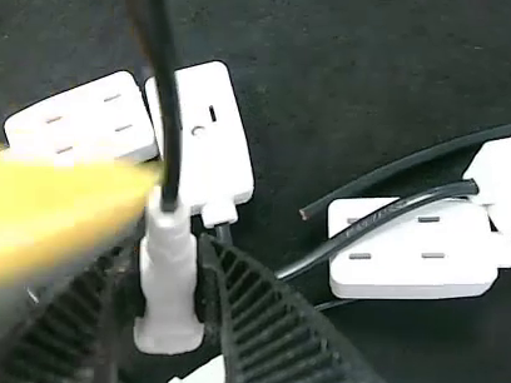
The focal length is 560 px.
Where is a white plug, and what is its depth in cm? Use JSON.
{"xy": [167, 306], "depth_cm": 12.8}
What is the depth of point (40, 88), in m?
0.211
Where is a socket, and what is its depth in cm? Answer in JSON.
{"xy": [204, 130], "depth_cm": 18.5}
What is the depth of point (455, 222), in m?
0.172
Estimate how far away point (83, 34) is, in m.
0.215
